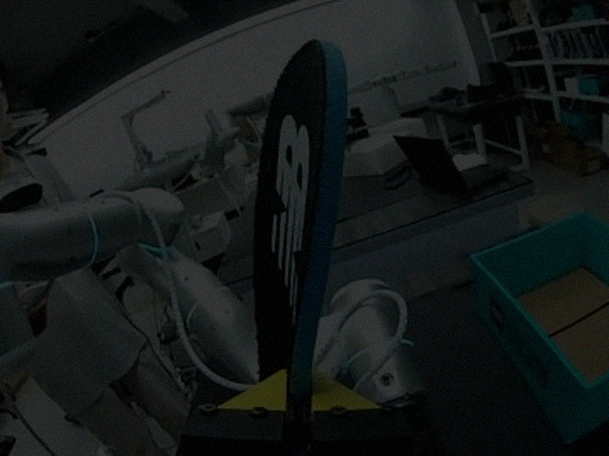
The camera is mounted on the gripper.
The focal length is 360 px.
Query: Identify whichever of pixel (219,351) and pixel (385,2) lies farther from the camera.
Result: pixel (385,2)
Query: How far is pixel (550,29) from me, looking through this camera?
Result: 2.57 m
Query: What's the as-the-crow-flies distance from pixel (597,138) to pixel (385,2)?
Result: 3.11 m
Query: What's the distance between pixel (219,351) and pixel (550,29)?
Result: 4.01 m
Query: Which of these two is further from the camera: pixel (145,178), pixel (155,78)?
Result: pixel (155,78)
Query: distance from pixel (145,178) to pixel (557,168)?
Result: 3.61 m
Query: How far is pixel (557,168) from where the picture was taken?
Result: 2.92 m
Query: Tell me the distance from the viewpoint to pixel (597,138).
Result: 2.67 m
